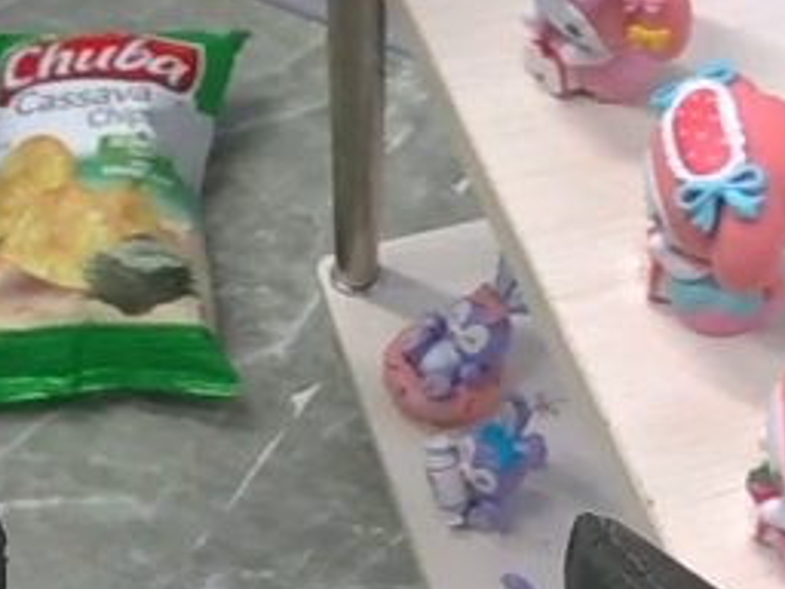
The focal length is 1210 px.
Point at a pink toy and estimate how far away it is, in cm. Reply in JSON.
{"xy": [605, 19], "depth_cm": 30.9}
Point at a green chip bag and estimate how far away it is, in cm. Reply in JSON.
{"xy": [81, 296], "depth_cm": 67.1}
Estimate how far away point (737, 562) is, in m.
0.266
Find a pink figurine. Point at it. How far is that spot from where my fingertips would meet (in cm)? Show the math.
Where the fingertips would meet: pixel (283, 545), depth ≈ 14.9 cm
Pink figurine: pixel (737, 179), depth ≈ 25.8 cm
Forward = object depth - fingertip depth = 25.8 - 14.9 = 10.9 cm
Right of the fingertips ≈ 9.4 cm
Down from the fingertips ≈ -6.5 cm
Straight-line distance = sqrt(forward^2 + right^2 + down^2) = sqrt(10.9^2 + 9.4^2 + (-6.5)^2) = 15.8 cm
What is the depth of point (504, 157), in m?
0.335
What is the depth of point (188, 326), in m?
0.671
